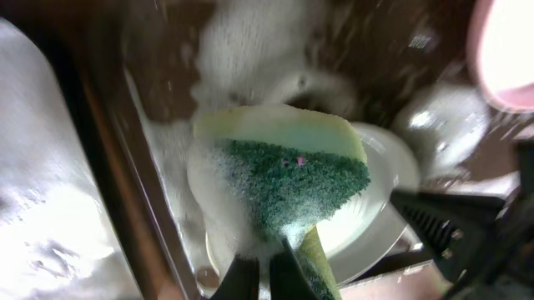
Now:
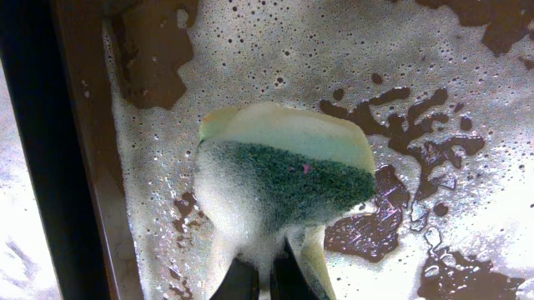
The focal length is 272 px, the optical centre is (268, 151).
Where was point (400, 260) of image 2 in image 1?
hidden
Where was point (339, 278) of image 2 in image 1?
hidden
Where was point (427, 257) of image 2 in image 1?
hidden
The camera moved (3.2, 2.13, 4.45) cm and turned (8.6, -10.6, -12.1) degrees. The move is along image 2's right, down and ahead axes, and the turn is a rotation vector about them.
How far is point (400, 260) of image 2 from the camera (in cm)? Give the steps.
Same point in image 1: hidden, so can't triangulate
Estimated depth ≈ 15.5 cm
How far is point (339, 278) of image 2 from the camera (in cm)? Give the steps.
Same point in image 1: hidden, so can't triangulate
Estimated depth ≈ 16.1 cm
